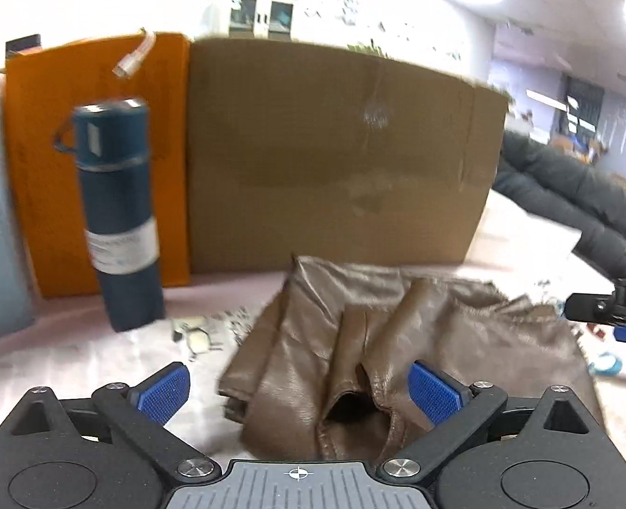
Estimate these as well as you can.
* **depth of the surface at [252, 424] (millimetres):** 146
* **camera-nearest of the surface at [255, 75] and the surface at [316, 27]:** surface at [255, 75]
* **the surface at [415, 162] depth from viewpoint (millimetres):** 412
* **closer to camera (the surface at [108, 326] vs the surface at [419, 105]):** surface at [108, 326]
* **the surface at [113, 187] z-depth (millimetres):** 238
* **dist the surface at [113, 187] to the surface at [415, 162] (millimetres):** 336
